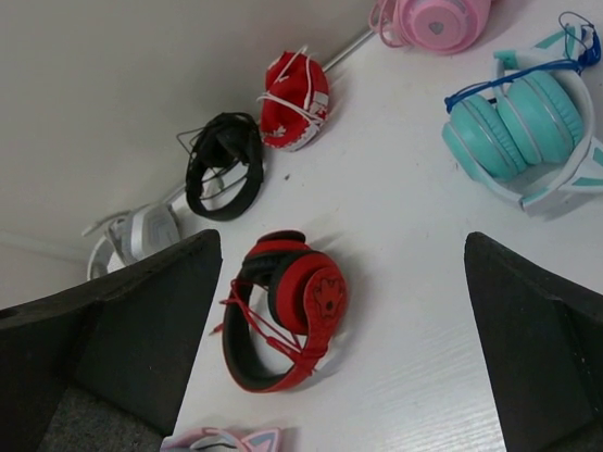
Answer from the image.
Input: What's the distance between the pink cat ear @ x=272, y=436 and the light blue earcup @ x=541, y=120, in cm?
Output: 40.8
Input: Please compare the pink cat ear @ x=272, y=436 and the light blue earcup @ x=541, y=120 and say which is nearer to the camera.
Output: light blue earcup
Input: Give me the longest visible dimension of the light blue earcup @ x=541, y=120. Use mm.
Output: 79
